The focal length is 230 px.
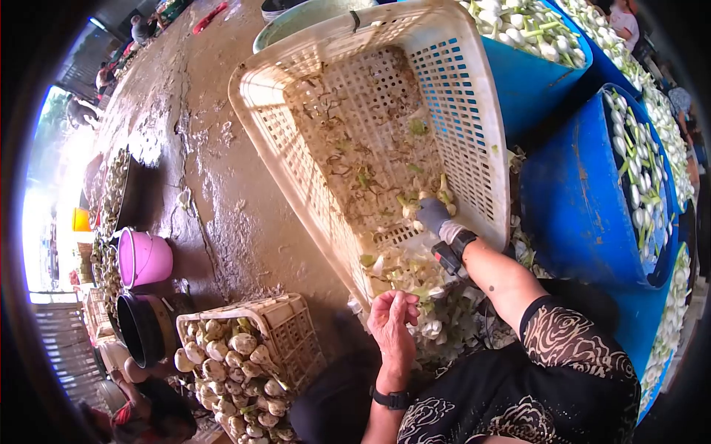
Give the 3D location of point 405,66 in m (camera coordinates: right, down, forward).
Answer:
(0.083, -0.385, 0.446)

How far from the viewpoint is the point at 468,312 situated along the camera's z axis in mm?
587

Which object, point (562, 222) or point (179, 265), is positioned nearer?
point (562, 222)

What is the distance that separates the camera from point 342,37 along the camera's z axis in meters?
0.24

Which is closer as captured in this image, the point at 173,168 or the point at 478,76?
the point at 478,76

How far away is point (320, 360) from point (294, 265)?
1.060ft

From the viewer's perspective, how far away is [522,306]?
0.25 metres

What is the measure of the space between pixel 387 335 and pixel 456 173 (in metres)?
0.42

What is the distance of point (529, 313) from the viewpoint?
23.1 centimetres

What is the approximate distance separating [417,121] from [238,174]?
25.82 inches

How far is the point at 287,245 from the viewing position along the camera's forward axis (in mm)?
696

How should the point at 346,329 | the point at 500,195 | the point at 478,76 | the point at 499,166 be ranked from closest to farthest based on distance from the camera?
the point at 478,76, the point at 499,166, the point at 500,195, the point at 346,329

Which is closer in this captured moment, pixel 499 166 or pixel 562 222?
pixel 499 166

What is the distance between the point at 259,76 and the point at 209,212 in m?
0.69

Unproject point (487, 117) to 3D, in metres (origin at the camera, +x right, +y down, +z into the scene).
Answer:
(0.191, -0.176, 0.304)

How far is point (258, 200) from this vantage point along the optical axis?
28.24 inches

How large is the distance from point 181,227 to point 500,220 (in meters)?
1.10

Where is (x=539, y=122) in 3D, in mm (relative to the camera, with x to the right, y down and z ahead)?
(499, -304, 479)

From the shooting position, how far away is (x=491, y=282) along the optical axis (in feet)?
1.12

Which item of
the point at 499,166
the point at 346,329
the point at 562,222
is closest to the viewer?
the point at 499,166

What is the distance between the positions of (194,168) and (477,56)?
105.8 centimetres

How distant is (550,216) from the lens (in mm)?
469

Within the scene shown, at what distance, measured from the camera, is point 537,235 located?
0.55m
